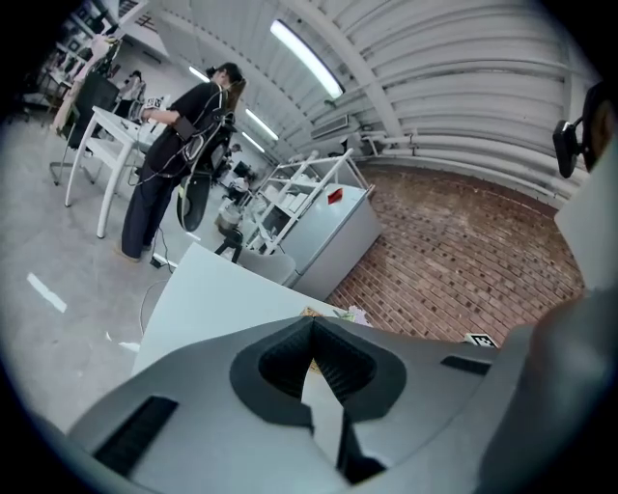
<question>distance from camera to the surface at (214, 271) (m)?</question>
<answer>0.37 meters</answer>
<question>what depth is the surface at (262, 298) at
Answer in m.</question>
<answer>0.43 meters</answer>
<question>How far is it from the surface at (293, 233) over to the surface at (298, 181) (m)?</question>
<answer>0.95 meters</answer>
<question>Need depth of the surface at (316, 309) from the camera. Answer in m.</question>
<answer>0.63 meters</answer>
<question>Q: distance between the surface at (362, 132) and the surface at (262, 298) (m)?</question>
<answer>2.61 meters</answer>
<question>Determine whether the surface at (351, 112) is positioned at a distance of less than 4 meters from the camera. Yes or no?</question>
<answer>Yes</answer>
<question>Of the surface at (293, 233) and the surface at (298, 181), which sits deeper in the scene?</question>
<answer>The surface at (298, 181)</answer>
